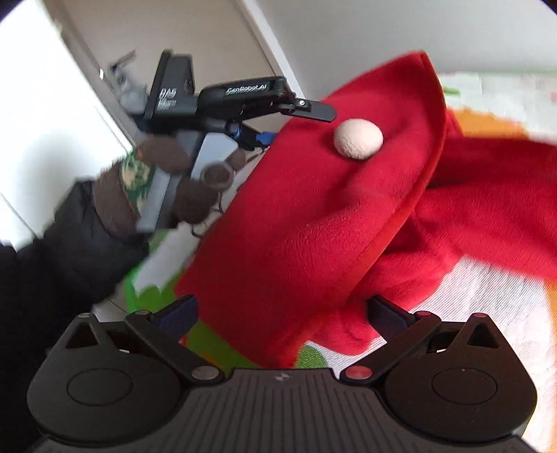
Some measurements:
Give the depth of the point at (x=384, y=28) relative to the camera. 0.66 metres.
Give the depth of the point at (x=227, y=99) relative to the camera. 0.19 metres.
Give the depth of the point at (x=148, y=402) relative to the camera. 0.04 metres.
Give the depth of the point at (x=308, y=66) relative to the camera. 1.09 metres.
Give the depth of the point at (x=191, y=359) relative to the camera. 0.06 metres.
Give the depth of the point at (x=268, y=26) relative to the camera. 1.02 metres.
